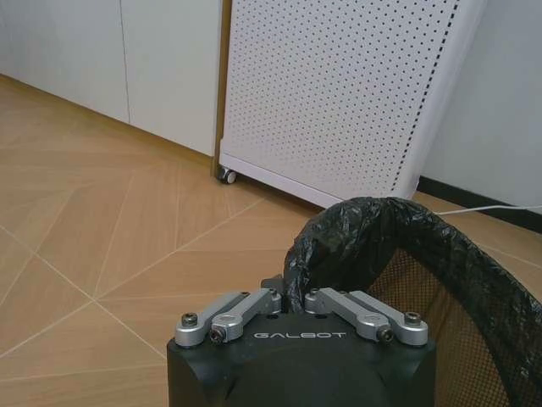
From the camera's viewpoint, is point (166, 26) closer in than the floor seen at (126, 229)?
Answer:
No
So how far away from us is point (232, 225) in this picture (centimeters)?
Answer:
~87.0 centimeters
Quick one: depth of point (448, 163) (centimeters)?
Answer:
~114.4 centimeters
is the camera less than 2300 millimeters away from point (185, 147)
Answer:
Yes
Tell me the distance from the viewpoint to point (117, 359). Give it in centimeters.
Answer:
~50.7 centimeters
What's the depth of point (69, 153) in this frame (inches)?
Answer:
~43.7 inches
